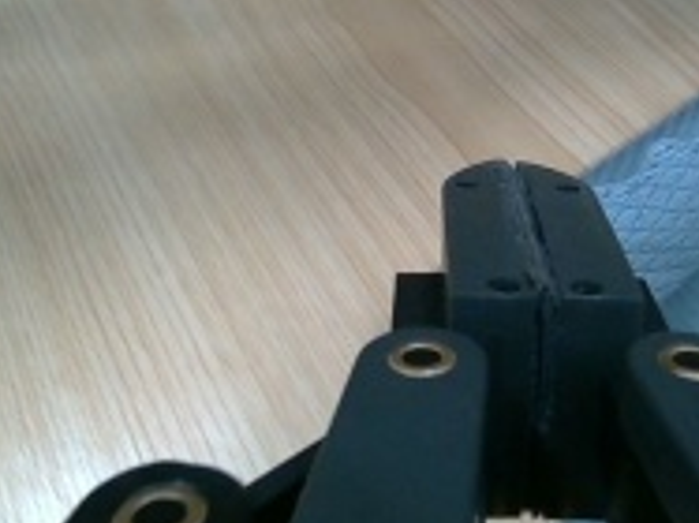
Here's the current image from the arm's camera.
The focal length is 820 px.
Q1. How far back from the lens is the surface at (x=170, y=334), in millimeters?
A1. Around 165 millimeters.

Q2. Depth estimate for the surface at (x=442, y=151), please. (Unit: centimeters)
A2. Around 18.3 centimeters.

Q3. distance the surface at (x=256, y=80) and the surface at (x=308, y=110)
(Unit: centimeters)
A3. Looks like 1.8 centimeters.

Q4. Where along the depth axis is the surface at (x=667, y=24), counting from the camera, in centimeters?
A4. Looks like 19.8 centimeters.

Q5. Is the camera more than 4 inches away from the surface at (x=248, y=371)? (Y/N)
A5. Y

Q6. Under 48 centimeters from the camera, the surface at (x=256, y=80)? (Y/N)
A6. Y

